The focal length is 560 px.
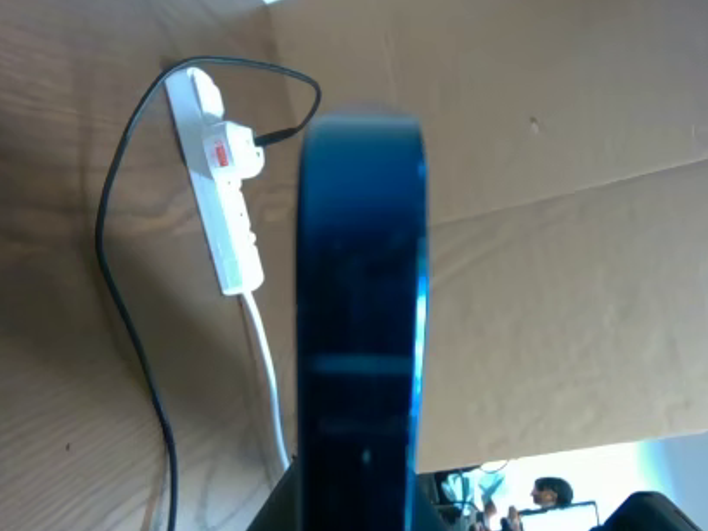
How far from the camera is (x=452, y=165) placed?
2.917ft

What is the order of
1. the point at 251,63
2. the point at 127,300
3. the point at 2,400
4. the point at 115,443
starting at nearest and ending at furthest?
the point at 2,400 → the point at 115,443 → the point at 127,300 → the point at 251,63

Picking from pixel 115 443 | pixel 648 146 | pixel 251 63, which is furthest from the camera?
pixel 648 146

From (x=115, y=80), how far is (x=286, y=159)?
409 millimetres

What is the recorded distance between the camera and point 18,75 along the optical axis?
1.064ft

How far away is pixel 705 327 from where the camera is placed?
822 millimetres

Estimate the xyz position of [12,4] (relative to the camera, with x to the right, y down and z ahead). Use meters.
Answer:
(-0.201, -0.154, 0.334)

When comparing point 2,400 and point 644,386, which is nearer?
point 2,400

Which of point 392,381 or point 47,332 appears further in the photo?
point 47,332

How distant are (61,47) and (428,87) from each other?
61.3 centimetres

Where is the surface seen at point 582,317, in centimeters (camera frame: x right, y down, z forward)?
(35.5, 8.1, 86.8)

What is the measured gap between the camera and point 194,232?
49.4cm

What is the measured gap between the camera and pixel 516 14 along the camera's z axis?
838 mm

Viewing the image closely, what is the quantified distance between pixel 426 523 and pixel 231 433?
43.8 centimetres

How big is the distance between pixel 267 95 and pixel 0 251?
1.904 feet

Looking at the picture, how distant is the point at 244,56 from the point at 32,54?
44.0cm

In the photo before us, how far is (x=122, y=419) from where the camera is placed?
1.122ft

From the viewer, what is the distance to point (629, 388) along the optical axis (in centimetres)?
86.2

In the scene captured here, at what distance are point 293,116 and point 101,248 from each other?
620 mm

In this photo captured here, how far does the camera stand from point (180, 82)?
0.50m

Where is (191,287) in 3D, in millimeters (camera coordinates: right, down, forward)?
(-134, 19, 465)

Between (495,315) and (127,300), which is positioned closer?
(127,300)

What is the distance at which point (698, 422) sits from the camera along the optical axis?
84.0 cm
